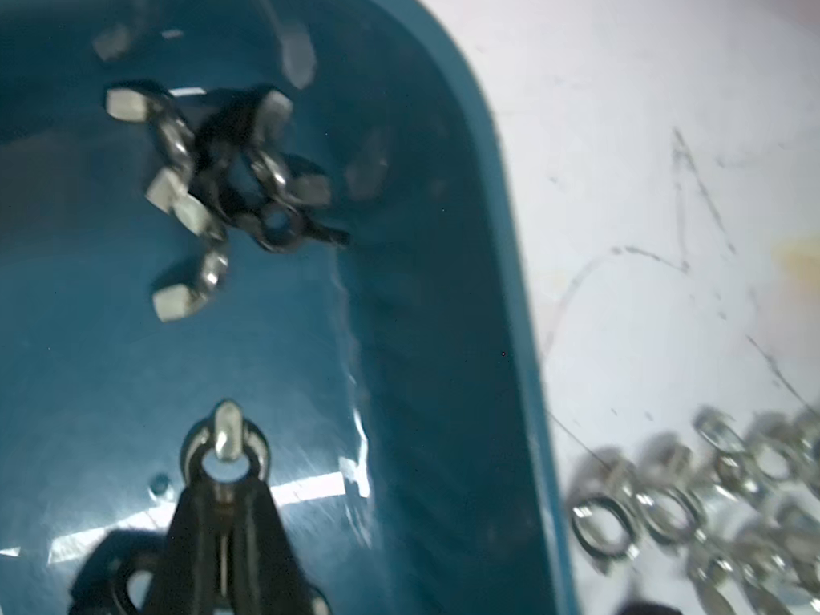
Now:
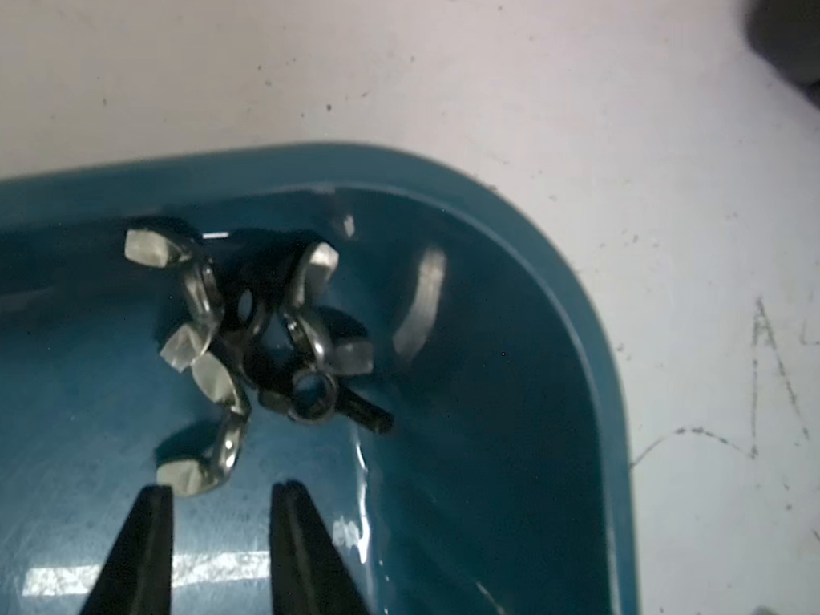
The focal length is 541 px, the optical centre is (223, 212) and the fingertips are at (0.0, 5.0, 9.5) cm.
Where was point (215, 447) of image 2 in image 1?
[198, 269]
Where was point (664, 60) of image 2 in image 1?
out of view
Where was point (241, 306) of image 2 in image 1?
[211, 150]
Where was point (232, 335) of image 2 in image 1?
[205, 173]
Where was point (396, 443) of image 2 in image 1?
[354, 254]
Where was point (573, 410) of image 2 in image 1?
[469, 168]
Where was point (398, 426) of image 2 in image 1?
[355, 240]
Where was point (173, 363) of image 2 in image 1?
[158, 204]
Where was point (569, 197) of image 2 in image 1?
[495, 49]
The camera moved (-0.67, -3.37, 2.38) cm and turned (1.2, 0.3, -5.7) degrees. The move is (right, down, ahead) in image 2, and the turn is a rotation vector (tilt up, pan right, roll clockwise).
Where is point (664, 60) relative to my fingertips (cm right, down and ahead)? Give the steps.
Match in image 1: out of view, so can't triangulate
Depth by eye ≈ 15.8 cm
Right of the camera ≈ 13.0 cm
Down from the camera ≈ -4.2 cm
Offset = (right, down, depth) - fingertips = (13.0, -4.2, 15.8) - (0.0, 5.0, 9.5) = (13.0, -9.2, 6.3) cm
Between the fingers? no
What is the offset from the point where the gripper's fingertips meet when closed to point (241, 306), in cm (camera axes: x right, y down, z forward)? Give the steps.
Match in image 1: (211, 150)
Lens distortion: small, but non-square pixels can throw off triangulation
Depth by eye ≈ 13.0 cm
Right of the camera ≈ 0.4 cm
Down from the camera ≈ 2.1 cm
Offset = (right, down, depth) - fingertips = (0.4, 2.1, 13.0) - (0.0, 5.0, 9.5) = (0.4, -2.9, 3.5) cm
Between the fingers? no
